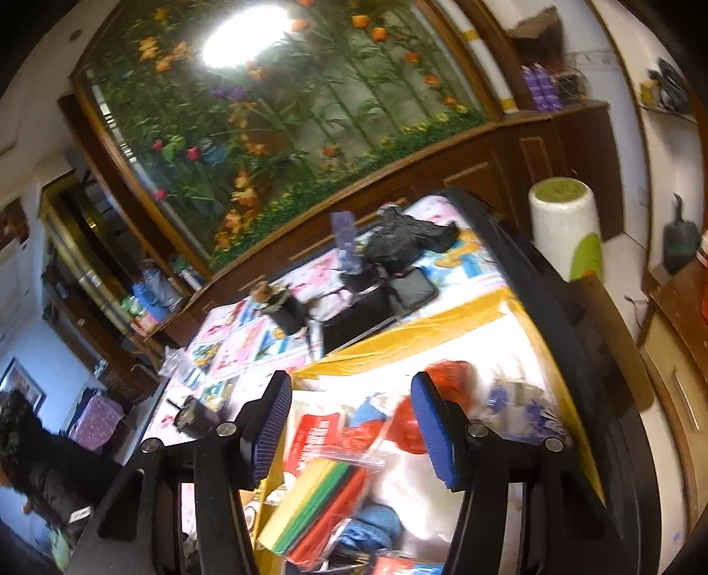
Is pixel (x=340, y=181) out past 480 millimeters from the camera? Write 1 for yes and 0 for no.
1
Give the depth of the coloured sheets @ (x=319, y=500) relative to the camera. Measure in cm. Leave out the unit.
14.1
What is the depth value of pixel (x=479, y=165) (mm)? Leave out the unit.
1002
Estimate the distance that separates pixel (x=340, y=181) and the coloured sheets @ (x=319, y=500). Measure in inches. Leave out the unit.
49.9
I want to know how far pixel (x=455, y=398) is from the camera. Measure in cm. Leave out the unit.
14.2
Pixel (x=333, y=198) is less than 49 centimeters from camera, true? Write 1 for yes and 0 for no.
0
